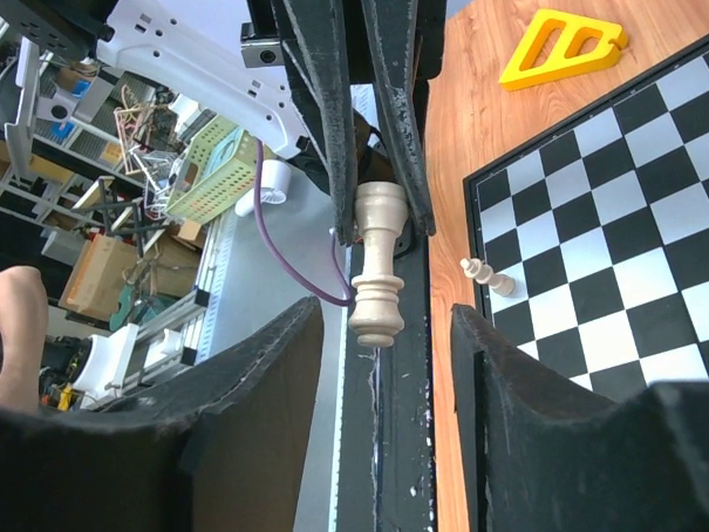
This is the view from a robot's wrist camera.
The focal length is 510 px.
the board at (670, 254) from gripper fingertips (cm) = 26.3
